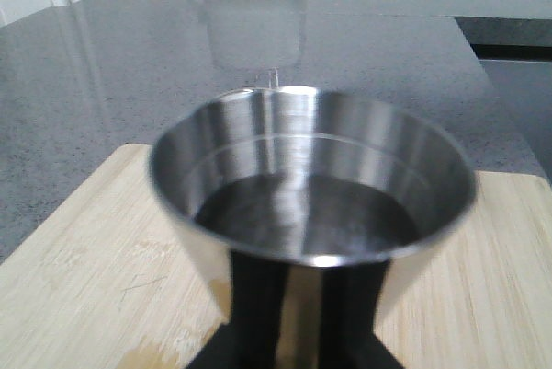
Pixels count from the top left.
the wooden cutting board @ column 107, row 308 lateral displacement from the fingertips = Left by 3 inches
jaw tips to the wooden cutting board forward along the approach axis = 3 inches
